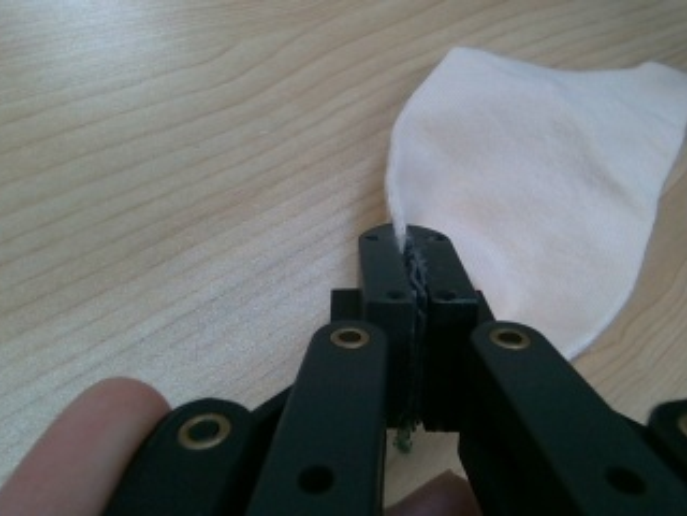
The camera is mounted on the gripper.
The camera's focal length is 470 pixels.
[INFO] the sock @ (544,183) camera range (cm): 13.8
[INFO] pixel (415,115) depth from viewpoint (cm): 13.2
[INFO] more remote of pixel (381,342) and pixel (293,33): pixel (293,33)
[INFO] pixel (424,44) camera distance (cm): 17.1
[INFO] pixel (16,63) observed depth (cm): 12.8
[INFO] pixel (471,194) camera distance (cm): 12.9
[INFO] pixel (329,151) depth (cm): 13.8
